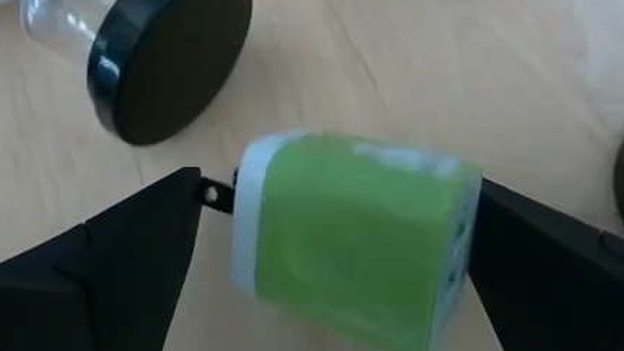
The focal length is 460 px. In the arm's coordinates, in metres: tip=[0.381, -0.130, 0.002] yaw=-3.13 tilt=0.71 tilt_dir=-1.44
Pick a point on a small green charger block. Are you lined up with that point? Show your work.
Small green charger block: pixel (356, 240)
Where the gripper would land if lowered vertically: (323, 189)
Error right in the image ≈ 0.006 m
Error up in the image ≈ -0.014 m
Image right, in the arm's axes = (cos(yaw), sin(yaw)) = (cos(-3.13), sin(-3.13)) = (-1.000, -0.012)
Image up, in the arm's axes = (-sin(yaw), cos(yaw)) = (0.012, -1.000)
Move = error right × image right + error up × image up = 0.006 × (-1.000, -0.012) + (-0.014) × (0.012, -1.000) = (-0.006, 0.014) m
New position = tip + move = (0.381, -0.130) + (-0.006, 0.014) = (0.375, -0.116) m
Distance to move = √((-0.006)² + 0.014²) = 0.015 m
Lined up (within 0.02 m)? 0.015 < 0.02, so yes
